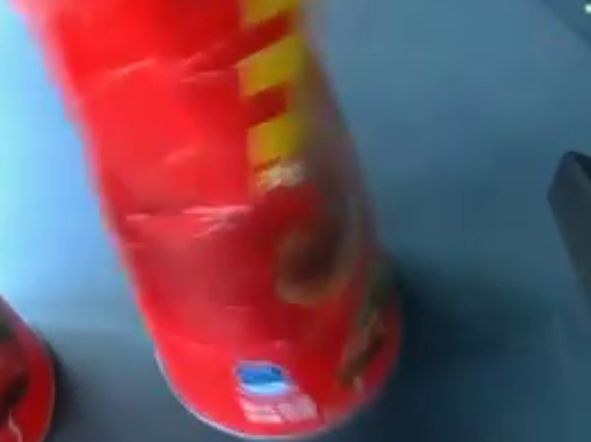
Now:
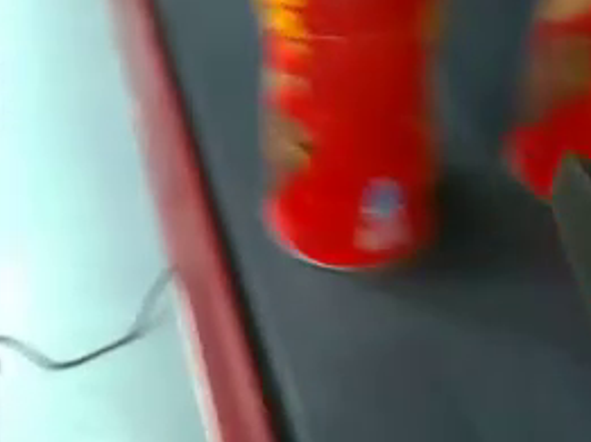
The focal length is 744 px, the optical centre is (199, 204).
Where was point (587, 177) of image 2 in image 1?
on the gripper
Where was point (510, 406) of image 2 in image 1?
out of view
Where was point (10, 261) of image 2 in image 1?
out of view
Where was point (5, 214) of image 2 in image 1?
out of view
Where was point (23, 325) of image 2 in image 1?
out of view
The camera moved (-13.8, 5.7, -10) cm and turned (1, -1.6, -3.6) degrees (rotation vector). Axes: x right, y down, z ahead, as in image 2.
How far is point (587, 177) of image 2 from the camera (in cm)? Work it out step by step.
In image 1: it moves with the camera, so can't triangulate
Depth ≈ 11.1 cm
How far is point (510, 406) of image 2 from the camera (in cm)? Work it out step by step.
In image 1: out of view, so can't triangulate
Depth ≈ 24.4 cm
